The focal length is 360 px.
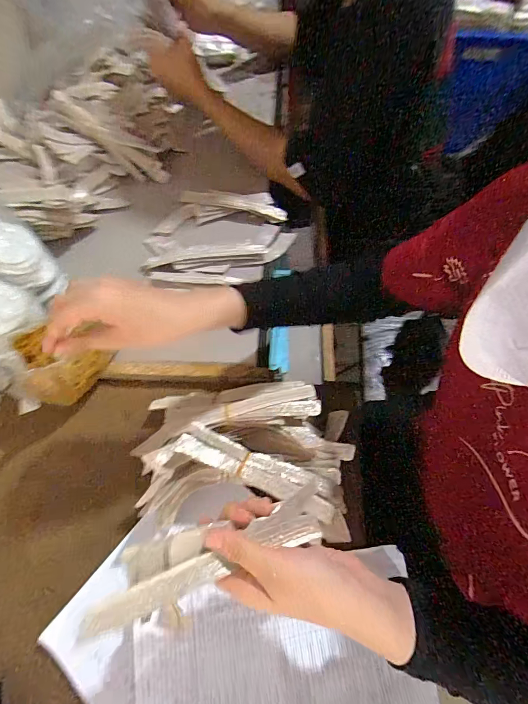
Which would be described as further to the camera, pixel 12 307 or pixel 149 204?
pixel 149 204

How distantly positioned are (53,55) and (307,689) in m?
1.20

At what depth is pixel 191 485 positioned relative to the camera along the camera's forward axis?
0.41 m

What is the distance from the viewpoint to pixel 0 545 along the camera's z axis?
1.406 feet

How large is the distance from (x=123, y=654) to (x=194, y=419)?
0.792ft

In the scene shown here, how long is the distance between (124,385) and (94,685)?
0.32 meters

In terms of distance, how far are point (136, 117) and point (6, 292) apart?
16.98 inches

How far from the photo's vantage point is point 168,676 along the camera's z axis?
35.2cm

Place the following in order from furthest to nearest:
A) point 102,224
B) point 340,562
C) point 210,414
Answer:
point 102,224 → point 210,414 → point 340,562

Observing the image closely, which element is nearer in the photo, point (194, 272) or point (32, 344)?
point (32, 344)

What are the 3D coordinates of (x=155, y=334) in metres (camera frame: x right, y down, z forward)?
(-0.105, -0.017, 0.347)

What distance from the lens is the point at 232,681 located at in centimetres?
35.0

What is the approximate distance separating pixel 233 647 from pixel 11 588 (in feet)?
0.86

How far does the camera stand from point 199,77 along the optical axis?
693 millimetres

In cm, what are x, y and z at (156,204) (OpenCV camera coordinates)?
(-19.2, -26.4, 63.5)

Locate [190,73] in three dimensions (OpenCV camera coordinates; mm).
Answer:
(-140, -531, 679)

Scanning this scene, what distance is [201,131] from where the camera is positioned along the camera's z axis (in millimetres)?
724

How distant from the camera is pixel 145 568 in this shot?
25.8cm

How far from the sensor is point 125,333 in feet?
1.09

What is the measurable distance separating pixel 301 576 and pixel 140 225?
0.57 metres

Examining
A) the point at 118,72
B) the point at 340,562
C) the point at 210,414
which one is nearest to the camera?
the point at 340,562

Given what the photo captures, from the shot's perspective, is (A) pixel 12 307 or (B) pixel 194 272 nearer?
(A) pixel 12 307

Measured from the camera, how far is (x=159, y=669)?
0.35m
